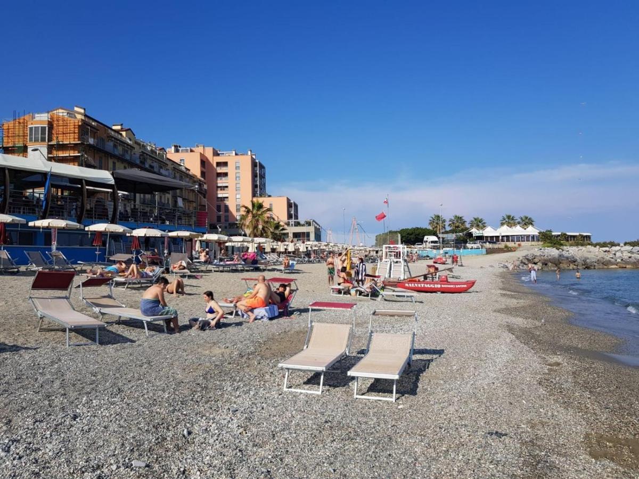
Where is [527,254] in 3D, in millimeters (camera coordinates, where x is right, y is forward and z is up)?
(33039, 74938, -2405)

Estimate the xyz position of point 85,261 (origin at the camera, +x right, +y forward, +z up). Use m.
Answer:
(-13.97, 28.22, -1.29)

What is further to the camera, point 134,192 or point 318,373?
point 134,192

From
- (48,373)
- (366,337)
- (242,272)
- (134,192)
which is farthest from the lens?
(134,192)

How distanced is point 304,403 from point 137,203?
46.6 metres

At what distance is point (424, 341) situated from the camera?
9.78 m

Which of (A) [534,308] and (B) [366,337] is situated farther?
(A) [534,308]

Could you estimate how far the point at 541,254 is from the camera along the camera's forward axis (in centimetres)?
7338

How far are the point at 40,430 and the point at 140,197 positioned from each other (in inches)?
1976

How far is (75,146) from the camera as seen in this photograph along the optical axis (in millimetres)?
43594

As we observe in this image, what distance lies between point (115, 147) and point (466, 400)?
49.9 m

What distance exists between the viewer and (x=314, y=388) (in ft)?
21.1

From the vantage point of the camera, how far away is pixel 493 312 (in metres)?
16.2

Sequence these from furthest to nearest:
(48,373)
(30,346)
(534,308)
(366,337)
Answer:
(534,308), (366,337), (30,346), (48,373)

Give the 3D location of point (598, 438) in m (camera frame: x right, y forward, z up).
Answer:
(3.06, 5.18, -2.18)

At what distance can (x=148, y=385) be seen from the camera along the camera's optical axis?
6102 mm

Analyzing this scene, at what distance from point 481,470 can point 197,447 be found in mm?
2589

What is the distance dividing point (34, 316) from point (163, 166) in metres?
52.7

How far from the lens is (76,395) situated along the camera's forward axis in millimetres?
5547

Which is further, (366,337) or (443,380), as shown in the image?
(366,337)

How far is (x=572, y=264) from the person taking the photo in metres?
64.9

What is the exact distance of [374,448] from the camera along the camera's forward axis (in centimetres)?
456

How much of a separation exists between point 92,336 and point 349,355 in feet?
15.4
